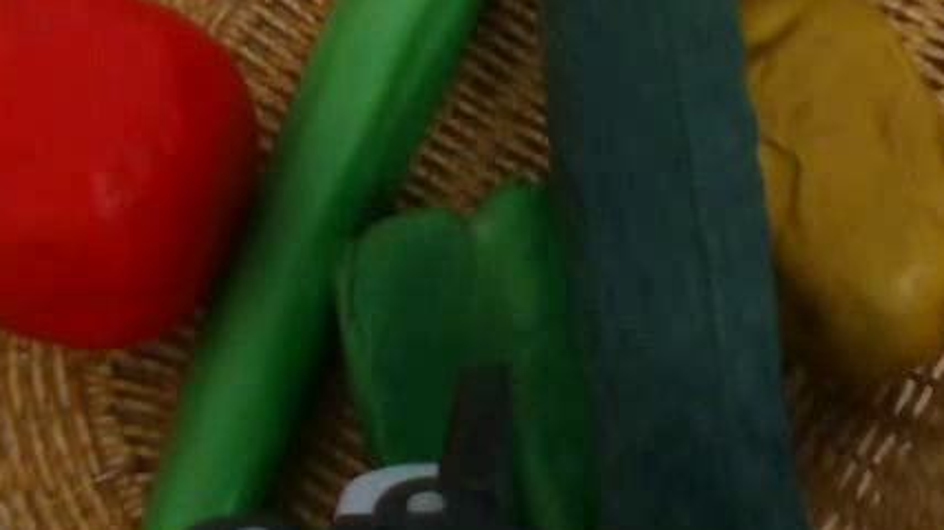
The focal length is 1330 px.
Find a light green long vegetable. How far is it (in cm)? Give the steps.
Pixel: (385, 60)
Edges: (274, 153), (385, 202)
Size in the image = sqrt((385 - 274)^2 + (202 - 153)^2) = 121 px
Physical size: about 2.8 cm
Depth = focal length * physical size / size in the image = 1330 * 2.8 / 121 = 30.8 cm
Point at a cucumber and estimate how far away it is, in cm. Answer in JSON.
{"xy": [655, 142], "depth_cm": 21.8}
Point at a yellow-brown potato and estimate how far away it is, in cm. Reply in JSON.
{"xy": [876, 226], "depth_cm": 27.0}
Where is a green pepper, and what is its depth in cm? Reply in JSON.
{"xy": [447, 297], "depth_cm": 25.8}
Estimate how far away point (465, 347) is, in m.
0.26
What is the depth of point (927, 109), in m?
0.28
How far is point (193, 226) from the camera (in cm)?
28.5
